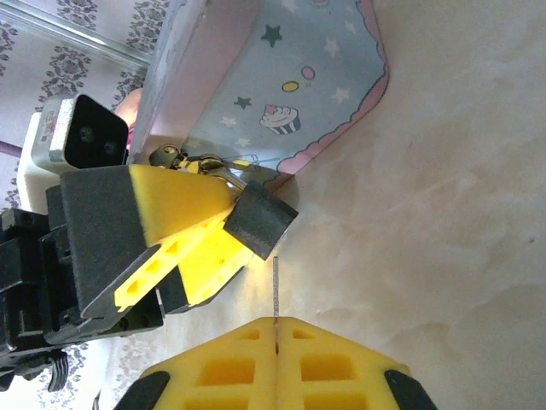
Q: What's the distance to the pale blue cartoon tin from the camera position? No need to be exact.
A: 12 centimeters
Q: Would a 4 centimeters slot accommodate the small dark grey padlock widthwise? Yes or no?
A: yes
